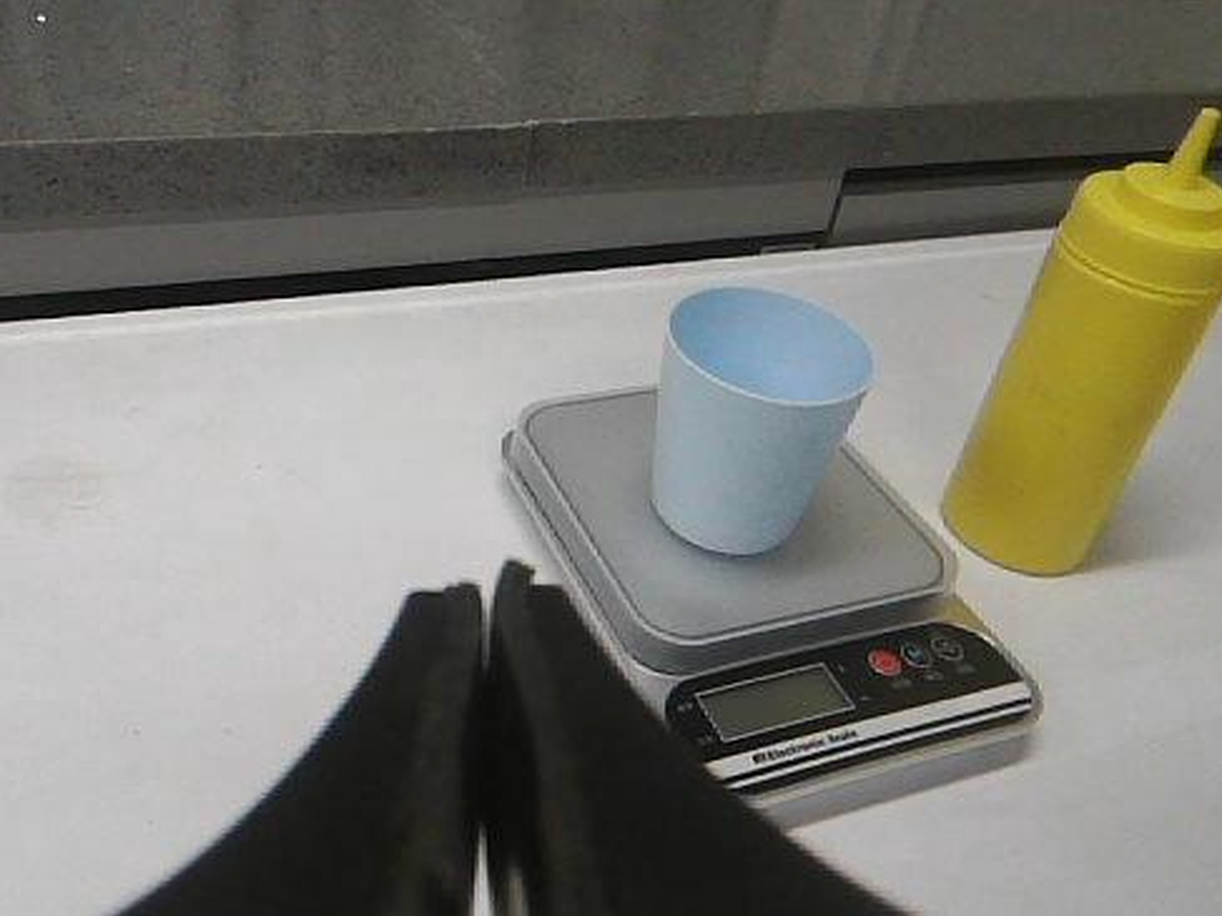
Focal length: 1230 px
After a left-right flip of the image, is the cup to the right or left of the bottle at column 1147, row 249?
Right
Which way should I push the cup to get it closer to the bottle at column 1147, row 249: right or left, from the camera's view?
Right
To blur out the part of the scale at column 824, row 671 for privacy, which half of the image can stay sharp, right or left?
Left
